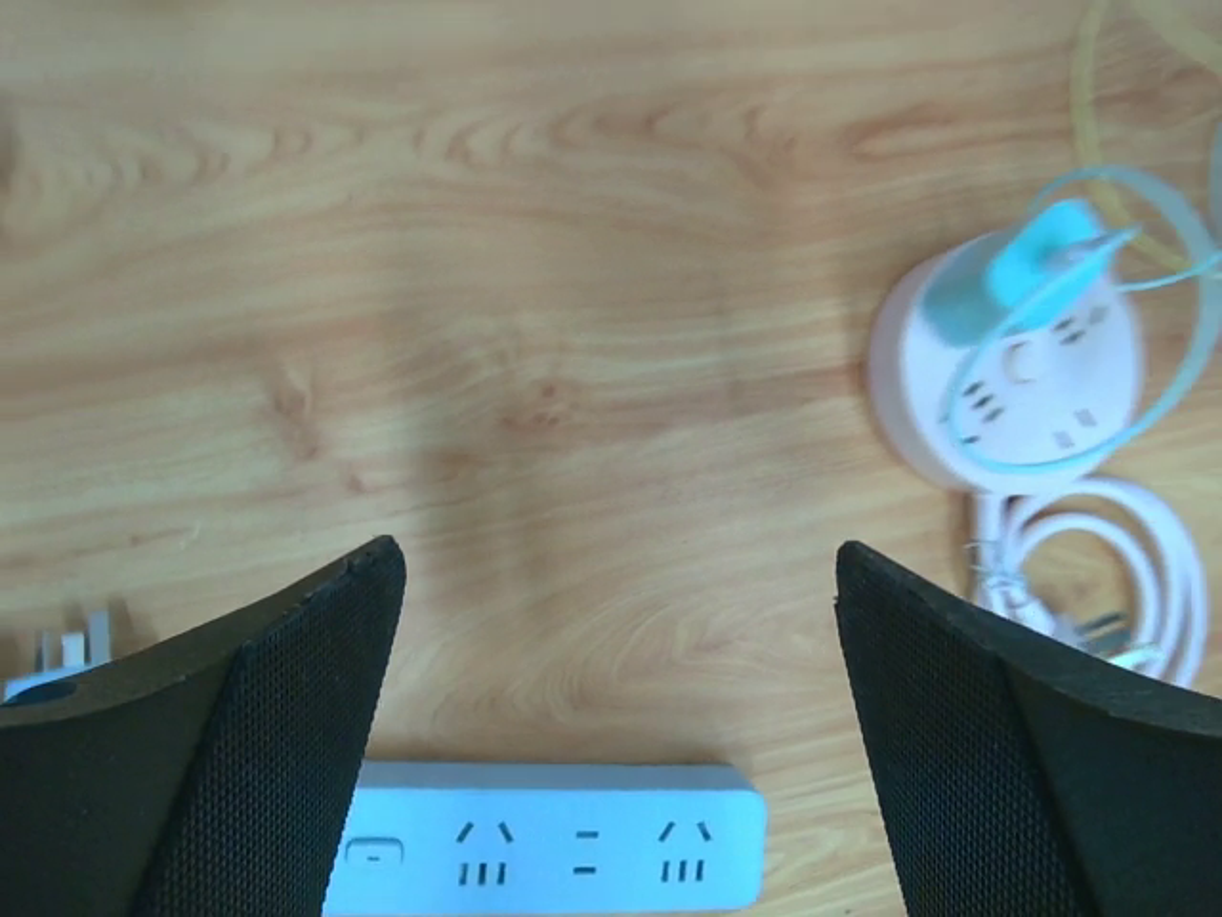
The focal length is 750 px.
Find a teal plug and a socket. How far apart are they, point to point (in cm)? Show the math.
Teal plug: at (1033, 268), depth ≈ 23.0 cm
Socket: at (443, 839), depth ≈ 24.8 cm
Gap in the image plane ≈ 26.5 cm
Depth gap = 24.8 - 23.0 = 1.8 cm
Total distance = √(gap in the image plane² + depth gap²) = √(26.5² + 1.8²) = 26.6 cm
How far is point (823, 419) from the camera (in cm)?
29.5
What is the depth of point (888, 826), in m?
0.121
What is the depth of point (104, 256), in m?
0.255
